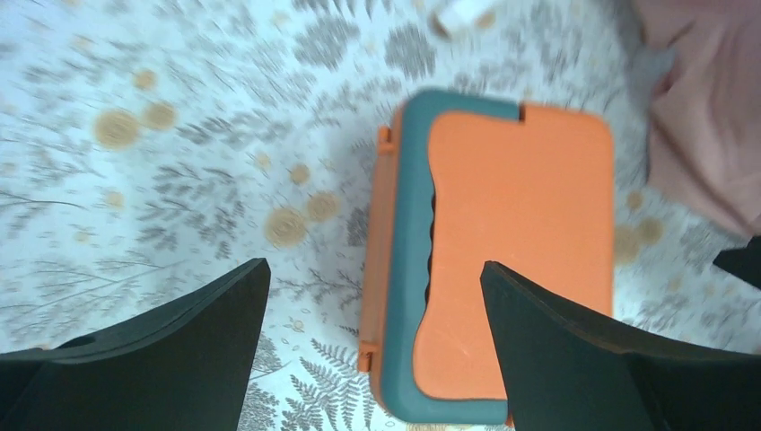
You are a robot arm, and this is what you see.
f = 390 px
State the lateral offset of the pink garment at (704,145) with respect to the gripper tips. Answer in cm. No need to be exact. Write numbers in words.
thirty-five centimetres to the right

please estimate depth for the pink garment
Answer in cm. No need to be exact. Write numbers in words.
forty-one centimetres

